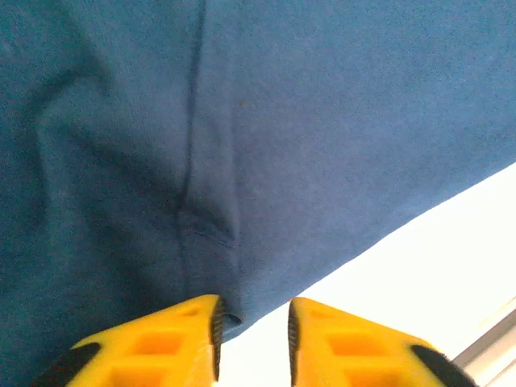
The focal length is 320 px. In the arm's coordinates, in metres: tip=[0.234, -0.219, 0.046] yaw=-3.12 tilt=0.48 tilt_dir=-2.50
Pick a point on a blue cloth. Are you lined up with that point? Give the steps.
Blue cloth: pixel (197, 147)
Where the gripper would land: (230, 280)
Error right in the picture ≈ -0.009 m
Error up in the picture ≈ 0.048 m
Picture right, in the arm's axes = (cos(yaw), sin(yaw)) = (cos(-3.12), sin(-3.12)) = (-1.000, -0.022)
Picture up, in the arm's axes = (-sin(yaw), cos(yaw)) = (0.022, -1.000)
Move = error right · picture right + error up · picture up = -0.009 · (-1.000, -0.022) + 0.048 · (0.022, -1.000) = (0.010, -0.048) m
Target = tip + move = (0.234, -0.219) + (0.010, -0.048) = (0.244, -0.267) m
Distance to move = √(0.010² + (-0.048)²) = 0.049 m
Lined up (within 0.02 m)? 0.049 ≥ 0.02, so no
